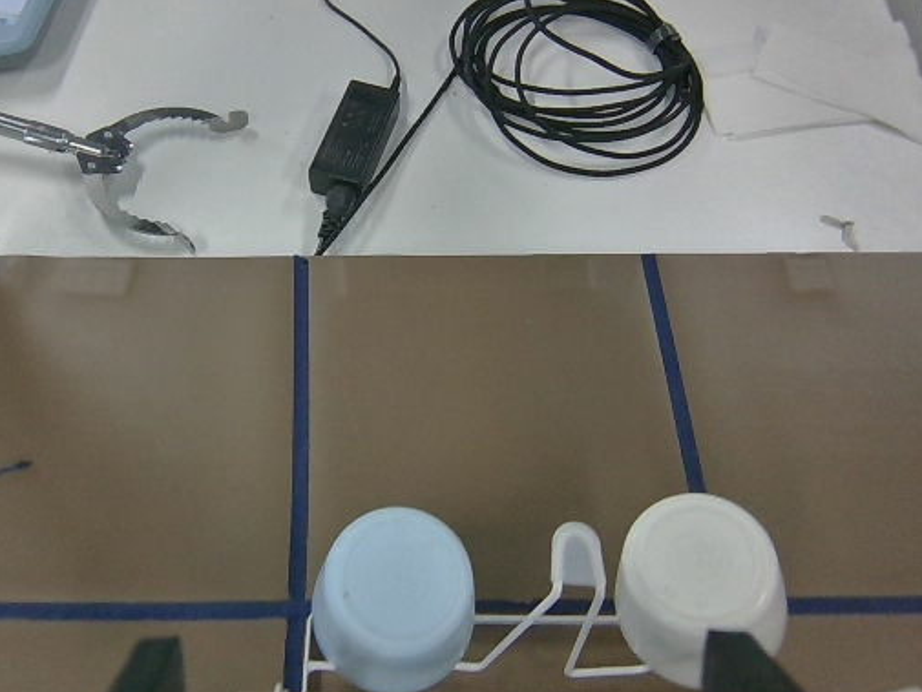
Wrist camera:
Moving straight along its axis, the tool tip reaches the level of the white cup at pixel (395, 585) after 0.159 metres.
Laterally, the white cup at pixel (395, 585) lies away from the gripper tips by 0.005 metres to the left.
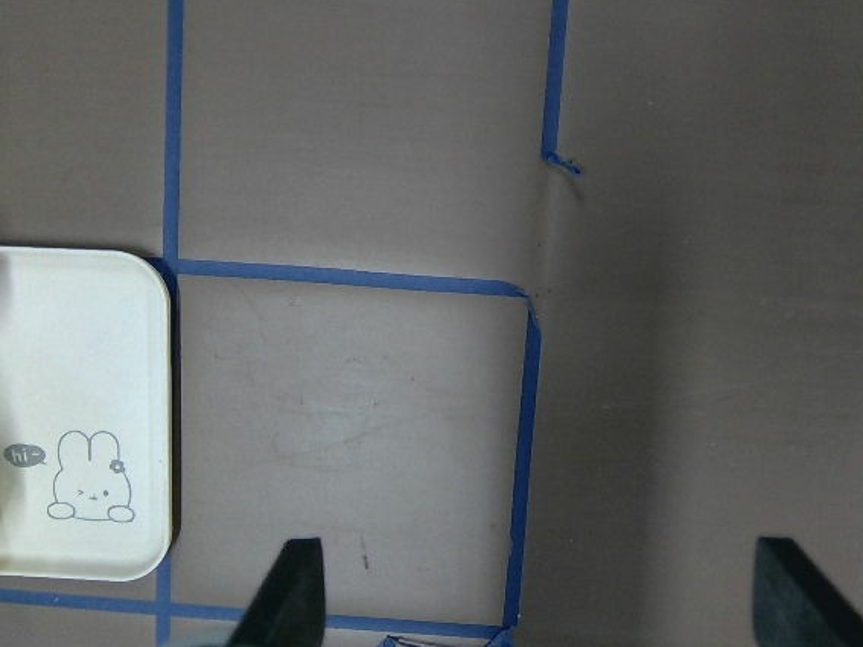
Moving straight along its axis, the tool tip reaches the level of the printed rabbit drawing at pixel (93, 489) after 0.306 metres.
Laterally, the printed rabbit drawing at pixel (93, 489) lies away from the gripper tips by 0.285 metres to the left.
